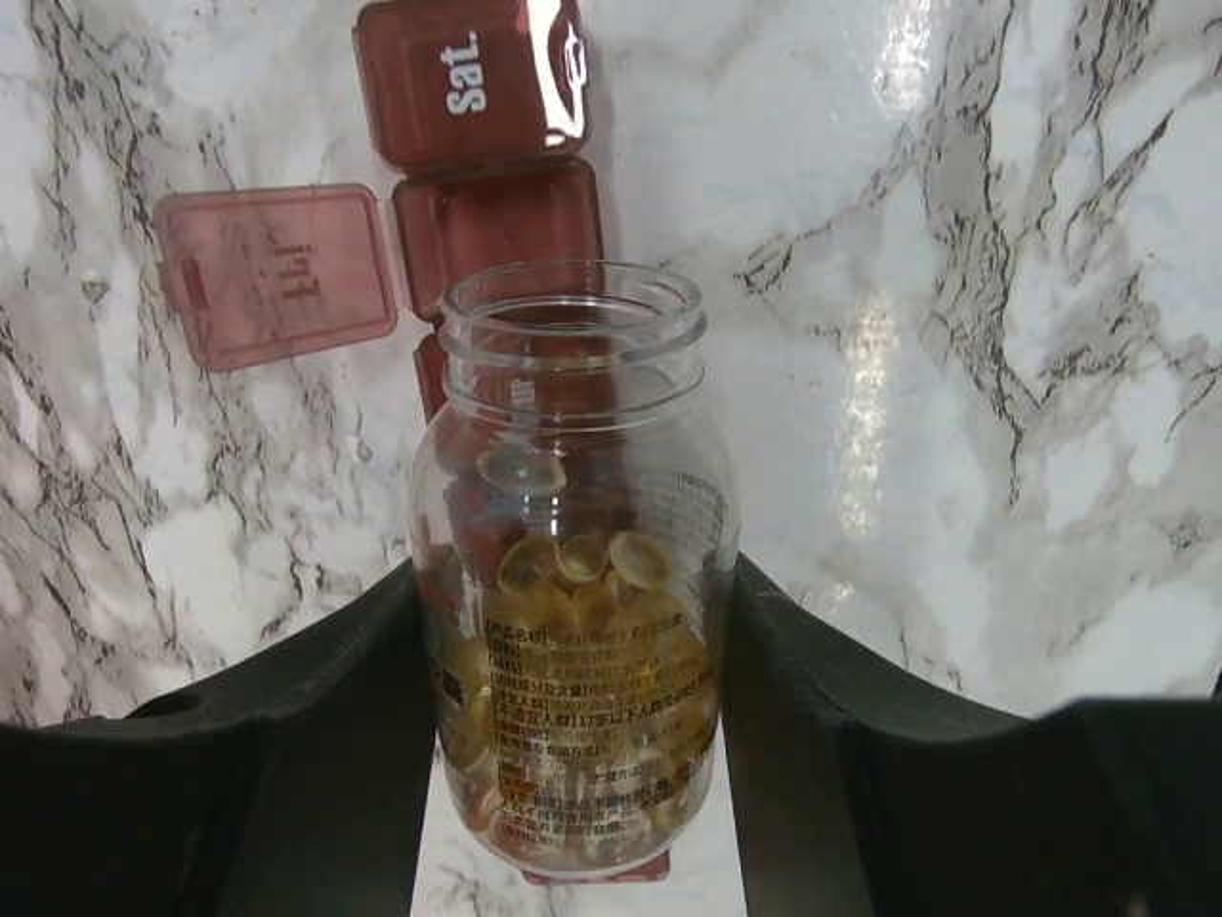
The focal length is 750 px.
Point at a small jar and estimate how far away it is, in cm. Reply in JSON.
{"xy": [575, 501], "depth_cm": 9.8}
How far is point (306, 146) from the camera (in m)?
0.156
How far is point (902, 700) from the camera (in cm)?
7.3
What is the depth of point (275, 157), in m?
0.157
